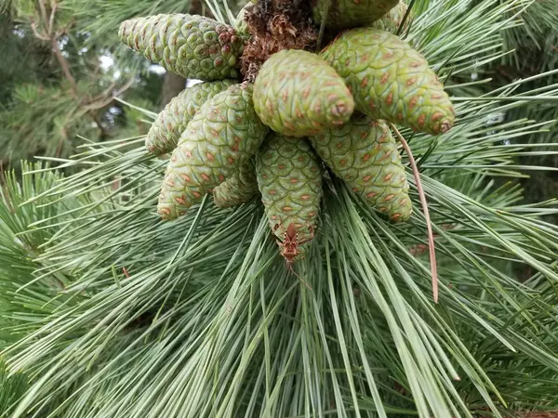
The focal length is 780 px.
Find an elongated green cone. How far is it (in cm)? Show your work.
Location: (211, 149)
Edges: (161, 216), (252, 89)
Apparent span = sqrt((252 - 161)^2 + (216 - 89)^2) = 156 px
Real span ≈ 7.3 cm
Depth = focal length * real span / apparent span = 780 * 7.3 / 156 = 36.5 cm
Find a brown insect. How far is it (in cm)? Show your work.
Location: (293, 247)
Edges: (291, 223), (306, 286)
Apparent span = sqrt((306 - 291)^2 + (286 - 223)^2) = 65 px
Real span ≈ 3.1 cm
Depth = focal length * real span / apparent span = 780 * 3.1 / 65 = 37.2 cm
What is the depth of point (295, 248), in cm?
37.4
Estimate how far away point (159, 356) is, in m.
0.422
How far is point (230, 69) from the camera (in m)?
0.400
